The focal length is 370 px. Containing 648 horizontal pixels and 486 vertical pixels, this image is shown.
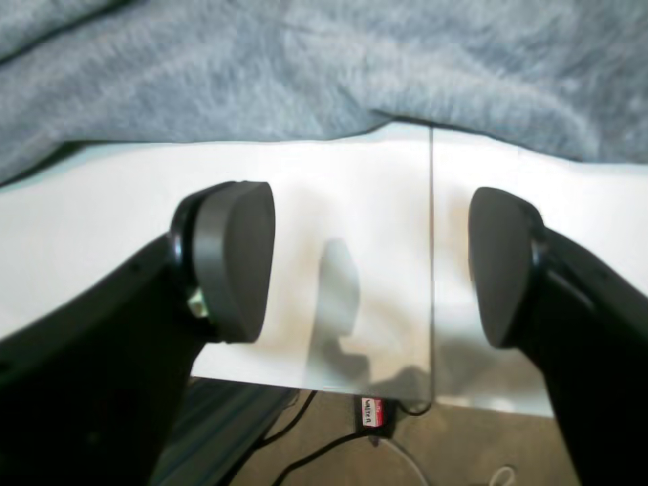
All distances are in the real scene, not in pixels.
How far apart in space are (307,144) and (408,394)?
127 millimetres

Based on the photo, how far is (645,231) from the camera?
0.129 m

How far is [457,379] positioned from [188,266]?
0.133m

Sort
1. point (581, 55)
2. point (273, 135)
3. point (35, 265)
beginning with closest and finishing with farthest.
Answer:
point (581, 55) → point (273, 135) → point (35, 265)

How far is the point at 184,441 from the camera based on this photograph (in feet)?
0.956

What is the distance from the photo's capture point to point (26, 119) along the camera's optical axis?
240 millimetres

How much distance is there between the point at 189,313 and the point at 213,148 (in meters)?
0.134

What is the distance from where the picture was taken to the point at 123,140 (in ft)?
0.699

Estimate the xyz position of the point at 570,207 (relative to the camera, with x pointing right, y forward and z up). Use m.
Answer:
(0.100, 0.138, 0.014)

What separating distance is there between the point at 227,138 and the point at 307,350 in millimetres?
112

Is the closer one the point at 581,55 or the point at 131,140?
the point at 581,55

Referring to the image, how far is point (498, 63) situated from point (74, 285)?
25.7cm

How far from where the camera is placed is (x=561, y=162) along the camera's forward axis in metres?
0.138

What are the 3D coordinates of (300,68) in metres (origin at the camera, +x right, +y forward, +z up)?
(-0.010, 0.174, 0.081)

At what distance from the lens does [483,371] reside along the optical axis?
15.7cm

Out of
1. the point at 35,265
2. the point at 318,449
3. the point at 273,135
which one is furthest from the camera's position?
the point at 318,449

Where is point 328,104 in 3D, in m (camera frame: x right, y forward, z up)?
(0.003, 0.170, 0.063)

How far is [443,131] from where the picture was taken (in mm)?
155

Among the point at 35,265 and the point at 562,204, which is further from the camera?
the point at 35,265

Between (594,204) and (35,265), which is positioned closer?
(594,204)

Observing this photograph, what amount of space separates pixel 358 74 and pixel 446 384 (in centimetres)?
14.5

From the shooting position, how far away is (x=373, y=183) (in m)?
0.167

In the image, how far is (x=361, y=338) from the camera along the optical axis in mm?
175
